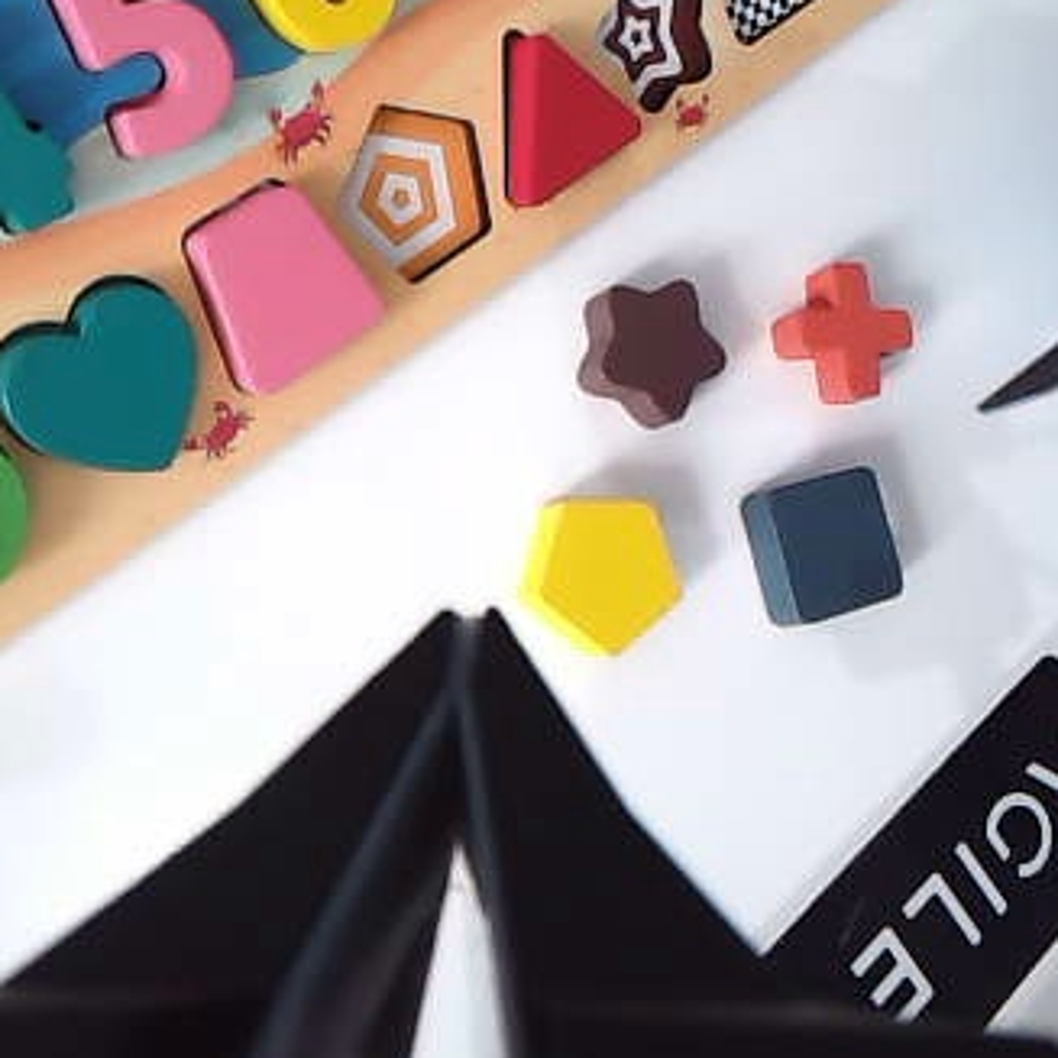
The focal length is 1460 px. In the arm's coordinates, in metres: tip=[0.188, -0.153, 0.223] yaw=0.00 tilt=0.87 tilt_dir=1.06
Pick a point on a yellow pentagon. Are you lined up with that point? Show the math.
Yellow pentagon: pixel (600, 584)
Where the gripper would land if lowered vertically: (135, 751)
Gap right in the picture ~ 0.093 m
Gap up in the picture ~ 0.035 m
Picture right, in the arm's axes = (cos(yaw), sin(yaw)) = (cos(0.00), sin(0.00)) = (1.000, 0.000)
Picture up, in the arm's axes = (-sin(yaw), cos(yaw)) = (0.000, 1.000)
Move = gap right * picture right + gap up * picture up = 0.093 * (1.000, 0.000) + 0.035 * (0.000, 1.000) = (0.093, 0.035) m
Target = tip + move = (0.188, -0.153) + (0.093, 0.035) = (0.281, -0.118) m
Distance to move = sqrt(0.093**2 + 0.035**2) = 0.099 m
Lined up (within 0.02 m)? 0.099 >= 0.02, so no
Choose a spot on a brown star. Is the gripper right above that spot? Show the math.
Brown star: pixel (651, 357)
Where the gripper would land if lowered vertically: (135, 751)
Gap right in the picture ~ 0.106 m
Gap up in the picture ~ 0.087 m
Picture right, in the arm's axes = (cos(yaw), sin(yaw)) = (cos(0.00), sin(0.00)) = (1.000, 0.000)
Picture up, in the arm's axes = (-sin(yaw), cos(yaw)) = (0.000, 1.000)
Move = gap right * picture right + gap up * picture up = 0.106 * (1.000, 0.000) + 0.087 * (0.000, 1.000) = (0.106, 0.087) m
Target = tip + move = (0.188, -0.153) + (0.106, 0.087) = (0.294, -0.066) m
Distance to move = sqrt(0.106**2 + 0.087**2) = 0.137 m
Lined up (within 0.02 m)? 0.137 >= 0.02, so no
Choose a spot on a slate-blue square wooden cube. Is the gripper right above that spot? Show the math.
Slate-blue square wooden cube: pixel (823, 545)
Where the gripper would land if lowered vertically: (135, 751)
Gap right in the picture ~ 0.152 m
Gap up in the picture ~ 0.047 m
Picture right, in the arm's axes = (cos(yaw), sin(yaw)) = (cos(0.00), sin(0.00)) = (1.000, 0.000)
Picture up, in the arm's axes = (-sin(yaw), cos(yaw)) = (0.000, 1.000)
Move = gap right * picture right + gap up * picture up = 0.152 * (1.000, 0.000) + 0.047 * (0.000, 1.000) = (0.152, 0.047) m
Target = tip + move = (0.188, -0.153) + (0.152, 0.047) = (0.340, -0.106) m
Distance to move = sqrt(0.152**2 + 0.047**2) = 0.159 m
Lined up (within 0.02 m)? 0.159 >= 0.02, so no
